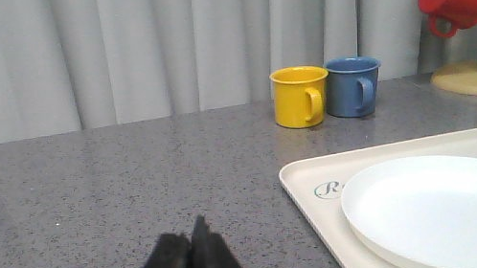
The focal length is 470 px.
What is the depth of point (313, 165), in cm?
52.3
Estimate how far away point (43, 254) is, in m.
0.443
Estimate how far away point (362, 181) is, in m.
0.454
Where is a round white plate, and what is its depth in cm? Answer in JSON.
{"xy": [422, 211], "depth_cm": 42.1}
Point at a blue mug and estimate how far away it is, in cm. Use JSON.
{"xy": [352, 78], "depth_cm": 62.8}
